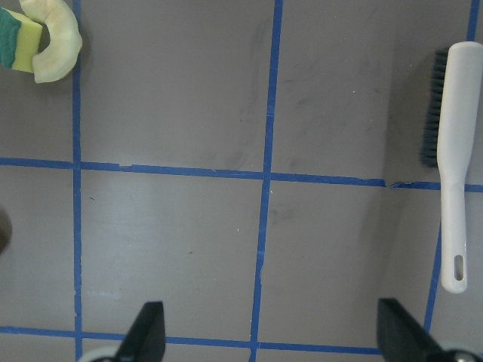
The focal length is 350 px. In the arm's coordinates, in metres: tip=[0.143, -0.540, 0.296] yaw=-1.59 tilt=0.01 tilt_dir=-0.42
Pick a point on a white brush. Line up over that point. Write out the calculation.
White brush: at (457, 151)
Going straight down, the gripper lands at: (253, 206)
Error right in the image ≈ 0.227 m
Error up in the image ≈ 0.064 m
Image right, in the arm's axes = (cos(yaw), sin(yaw)) = (cos(-1.59), sin(-1.59)) = (-0.019, -1.000)
Image up, in the arm's axes = (-sin(yaw), cos(yaw)) = (1.000, -0.019)
Move = error right × image right + error up × image up = 0.227 × (-0.019, -1.000) + 0.064 × (1.000, -0.019) = (0.060, -0.228) m
New position = tip + move = (0.143, -0.540) + (0.060, -0.228) = (0.203, -0.768) m
Distance to move = √(0.060² + (-0.228)²) = 0.236 m
Lined up before the move (within 0.02 m)? 0.236 ≥ 0.02, so no
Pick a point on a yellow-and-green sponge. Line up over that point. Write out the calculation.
Yellow-and-green sponge: at (16, 39)
Going straight down, the gripper lands at: (253, 206)
Error right in the image ≈ -0.260 m
Error up in the image ≈ 0.202 m
Image right, in the arm's axes = (cos(yaw), sin(yaw)) = (cos(-1.59), sin(-1.59)) = (-0.019, -1.000)
Image up, in the arm's axes = (-sin(yaw), cos(yaw)) = (1.000, -0.019)
Move = error right × image right + error up × image up = -0.260 × (-0.019, -1.000) + 0.202 × (1.000, -0.019) = (0.207, 0.256) m
New position = tip + move = (0.143, -0.540) + (0.207, 0.256) = (0.350, -0.284) m
Distance to move = √(0.207² + 0.256²) = 0.329 m
Lined up before the move (within 0.02 m)? 0.329 ≥ 0.02, so no
